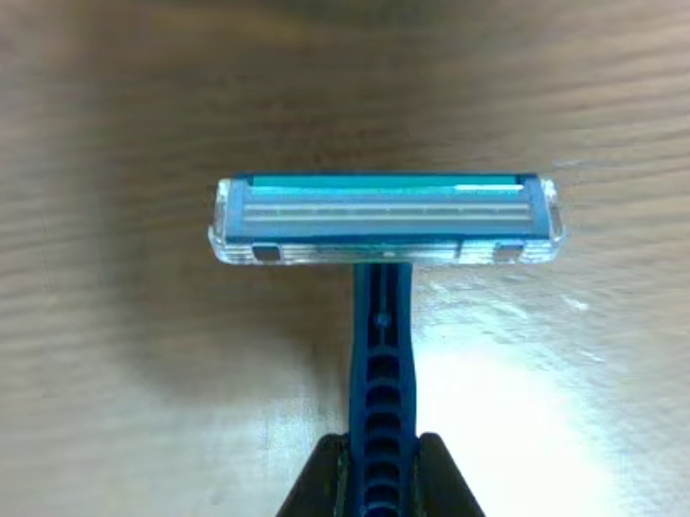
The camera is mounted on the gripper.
**In this picture, how far from the camera is pixel (593,266) (mm)? No need to be exact.**
118

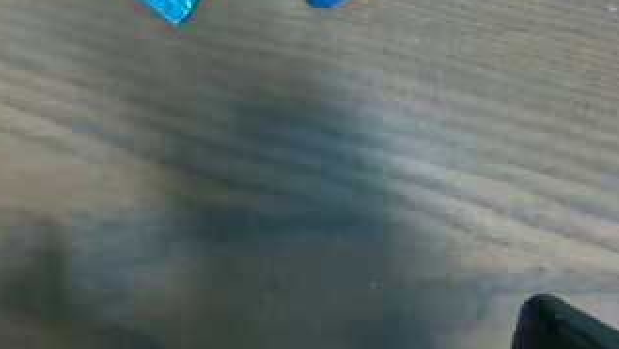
**In this picture, how far from the camera is pixel (475,12) (mm)? No need to be exact.**
229

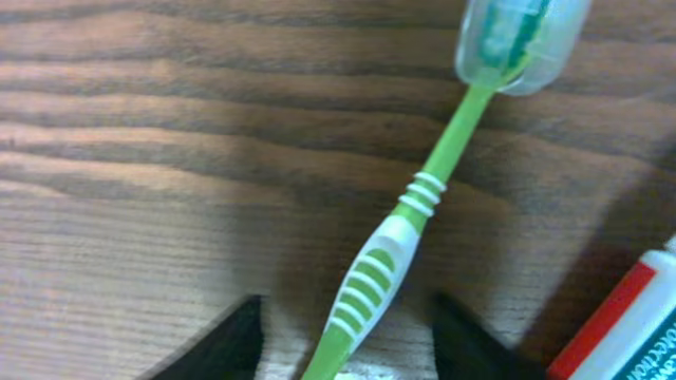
**In this picture, how far from the camera is pixel (355,338) (mm)? No need to be exact.**
91

